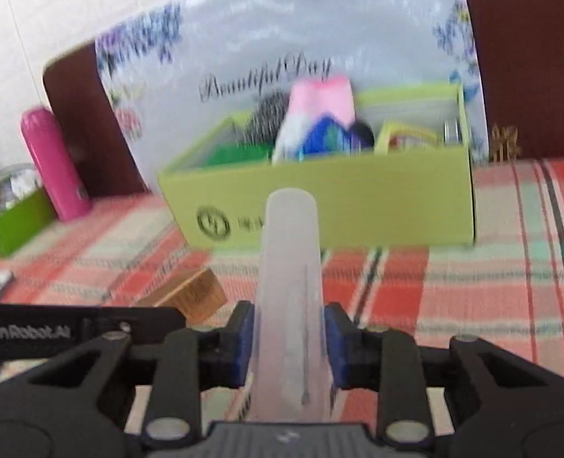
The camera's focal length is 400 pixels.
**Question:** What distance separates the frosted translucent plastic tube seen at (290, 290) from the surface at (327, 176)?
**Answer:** It's about 18.1 cm.

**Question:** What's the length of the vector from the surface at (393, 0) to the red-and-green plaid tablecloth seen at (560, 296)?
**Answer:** Around 31.1 cm, point to point.

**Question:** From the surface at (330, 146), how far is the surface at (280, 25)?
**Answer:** About 19.2 cm apart.

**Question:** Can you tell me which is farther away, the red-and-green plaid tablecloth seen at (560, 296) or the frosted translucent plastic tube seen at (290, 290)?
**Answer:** The red-and-green plaid tablecloth, I'd say.

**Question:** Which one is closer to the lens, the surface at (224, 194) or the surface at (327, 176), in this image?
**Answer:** The surface at (327, 176) is in front.

